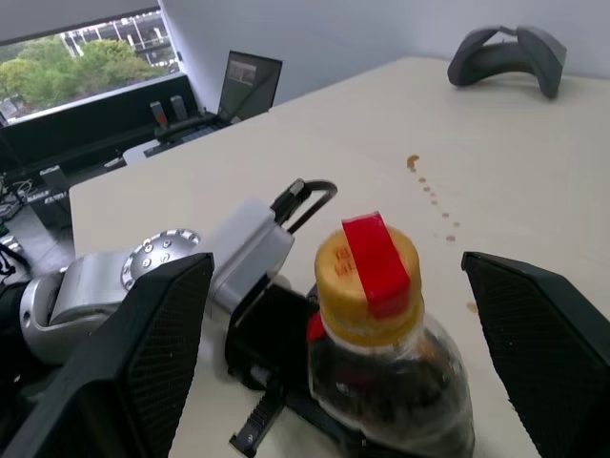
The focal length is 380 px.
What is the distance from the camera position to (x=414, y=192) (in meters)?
0.403

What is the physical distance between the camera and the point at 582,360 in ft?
0.200

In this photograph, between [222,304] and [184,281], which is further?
[222,304]

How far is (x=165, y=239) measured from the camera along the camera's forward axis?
241 mm

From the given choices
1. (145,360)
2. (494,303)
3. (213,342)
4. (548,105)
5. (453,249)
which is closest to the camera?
(145,360)

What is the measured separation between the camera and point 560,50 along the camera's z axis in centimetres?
49.6

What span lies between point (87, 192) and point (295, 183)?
481 millimetres

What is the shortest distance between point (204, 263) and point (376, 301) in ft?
0.150

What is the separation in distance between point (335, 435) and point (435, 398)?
60 millimetres

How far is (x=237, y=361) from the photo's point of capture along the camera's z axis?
18.7cm

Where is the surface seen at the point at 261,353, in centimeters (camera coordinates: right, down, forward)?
(-1.9, 5.9, 17.9)

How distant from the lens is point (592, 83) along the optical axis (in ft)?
1.735

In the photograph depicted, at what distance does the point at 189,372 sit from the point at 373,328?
1.99 inches

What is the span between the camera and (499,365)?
8.6 centimetres

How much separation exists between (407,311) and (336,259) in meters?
0.024

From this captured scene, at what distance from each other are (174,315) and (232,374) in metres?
0.140

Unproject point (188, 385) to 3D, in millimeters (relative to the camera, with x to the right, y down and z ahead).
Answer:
(-24, 34, 80)

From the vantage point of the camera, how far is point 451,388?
0.134 meters

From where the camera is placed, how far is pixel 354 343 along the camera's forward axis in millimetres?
114

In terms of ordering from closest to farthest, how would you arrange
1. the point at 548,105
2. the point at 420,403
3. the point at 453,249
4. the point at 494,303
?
the point at 494,303
the point at 420,403
the point at 453,249
the point at 548,105

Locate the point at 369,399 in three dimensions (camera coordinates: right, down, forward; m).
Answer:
(0.024, 0.059, 0.130)

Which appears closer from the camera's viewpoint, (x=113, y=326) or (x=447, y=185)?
(x=113, y=326)

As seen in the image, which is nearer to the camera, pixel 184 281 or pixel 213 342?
pixel 184 281
